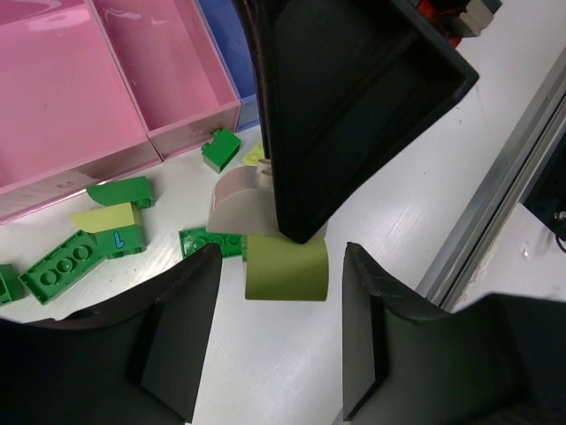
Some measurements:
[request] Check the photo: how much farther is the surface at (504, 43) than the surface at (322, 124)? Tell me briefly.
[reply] The difference in camera distance, the surface at (504, 43) minus the surface at (322, 124), is 300 millimeters.
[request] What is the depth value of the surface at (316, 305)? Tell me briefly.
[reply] Looking through the camera, the surface at (316, 305) is about 340 millimeters away.
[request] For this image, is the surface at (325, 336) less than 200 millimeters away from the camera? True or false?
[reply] False.
